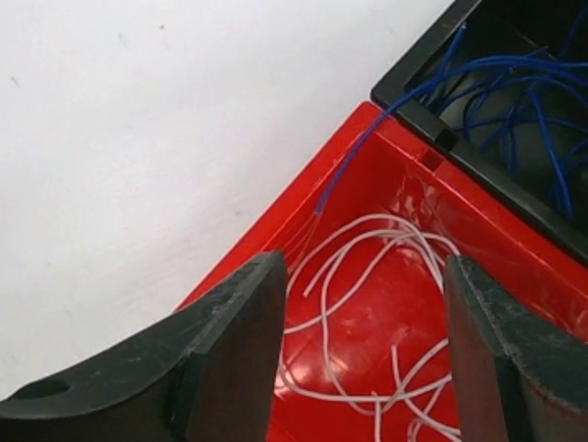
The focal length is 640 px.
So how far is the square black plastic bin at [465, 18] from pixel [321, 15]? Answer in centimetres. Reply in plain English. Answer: The distance is about 11.2 centimeters.
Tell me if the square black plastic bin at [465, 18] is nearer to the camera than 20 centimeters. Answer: no
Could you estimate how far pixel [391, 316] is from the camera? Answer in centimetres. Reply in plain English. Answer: It's about 29.2 centimeters away.
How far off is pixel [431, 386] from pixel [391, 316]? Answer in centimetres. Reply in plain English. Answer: Around 3.6 centimeters.
